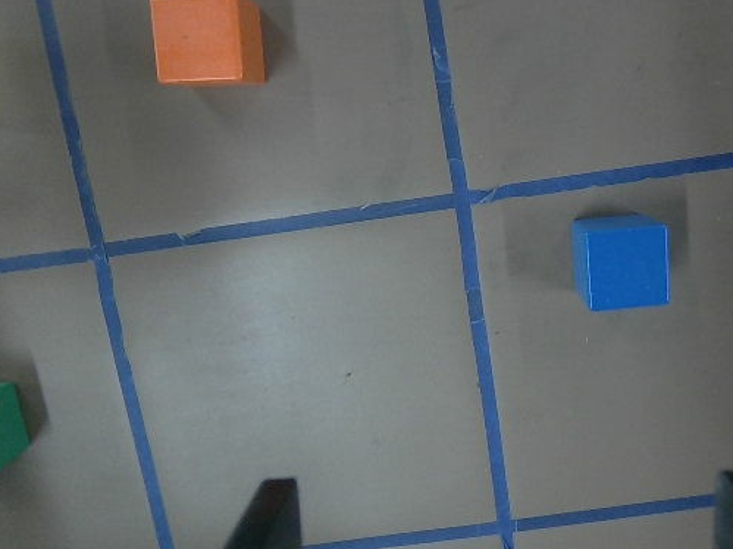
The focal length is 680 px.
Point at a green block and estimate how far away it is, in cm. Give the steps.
Location: (3, 435)
Opposite edges: (4, 383), (4, 466)
Size in the image = 466 - 383 = 83 px
Physical size ≈ 5.4 cm
Distance = focal length × physical size / size in the image = 680 × 5.4 / 83 = 44.2 cm
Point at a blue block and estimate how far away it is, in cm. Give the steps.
Location: (620, 251)
Opposite edges: (618, 216), (625, 306)
Size in the image = √((625 - 618)² + (306 - 216)²) = 90 px
Physical size ≈ 5.8 cm
Distance = focal length × physical size / size in the image = 680 × 5.8 / 90 = 43.8 cm
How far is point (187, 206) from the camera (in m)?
0.452
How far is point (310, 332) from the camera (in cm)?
46.7
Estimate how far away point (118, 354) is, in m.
0.471
